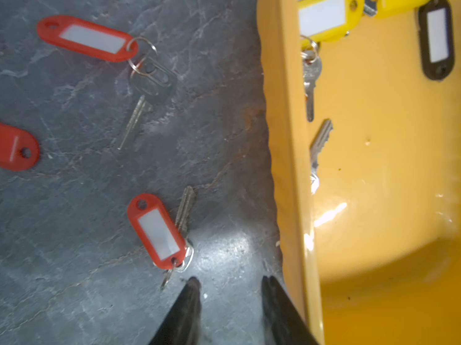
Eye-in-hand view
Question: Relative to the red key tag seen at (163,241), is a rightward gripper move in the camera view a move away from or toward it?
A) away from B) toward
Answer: A

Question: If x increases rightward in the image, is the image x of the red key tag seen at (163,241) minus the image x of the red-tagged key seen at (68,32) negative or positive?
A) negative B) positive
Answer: B

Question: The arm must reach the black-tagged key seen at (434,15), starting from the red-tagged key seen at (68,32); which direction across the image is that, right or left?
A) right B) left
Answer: A

